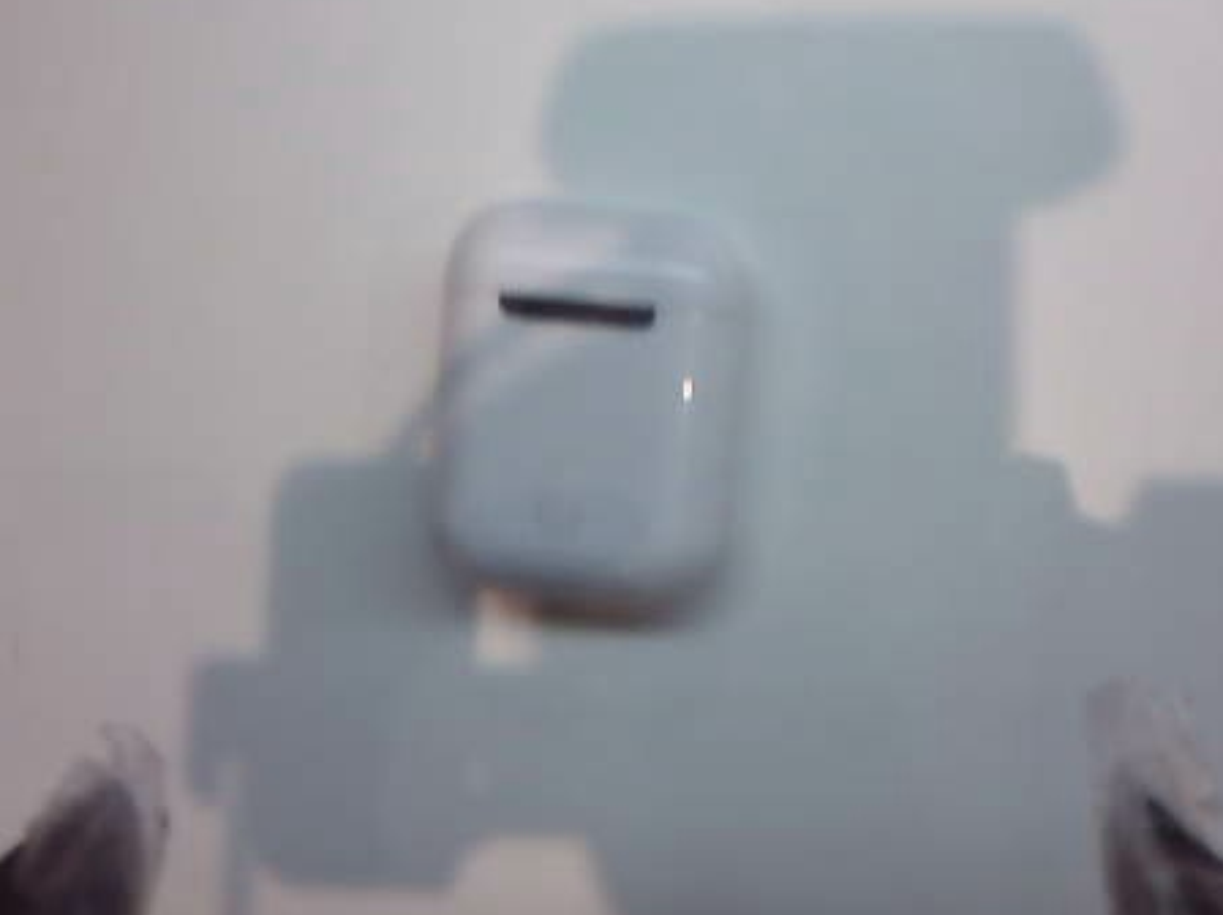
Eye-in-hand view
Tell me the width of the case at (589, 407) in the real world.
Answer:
Around 1.8 inches
